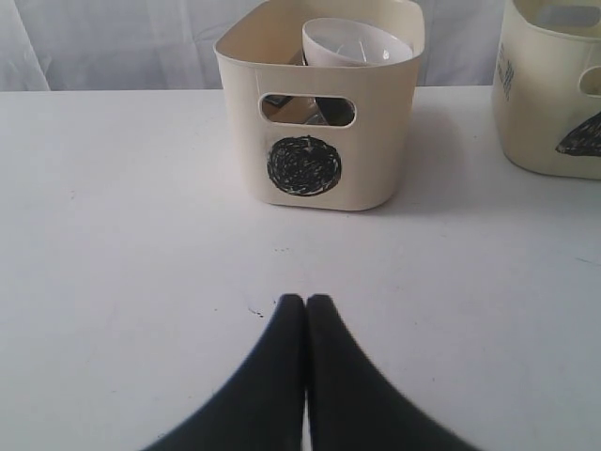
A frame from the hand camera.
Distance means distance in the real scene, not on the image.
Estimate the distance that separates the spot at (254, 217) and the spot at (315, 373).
I get 356 mm.
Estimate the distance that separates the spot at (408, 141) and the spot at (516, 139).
I get 121 mm.
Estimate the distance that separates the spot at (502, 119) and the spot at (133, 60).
I get 556 mm.
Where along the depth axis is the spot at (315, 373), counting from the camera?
Depth: 83 mm.
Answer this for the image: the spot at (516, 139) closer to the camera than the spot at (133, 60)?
yes
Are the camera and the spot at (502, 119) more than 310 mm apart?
yes
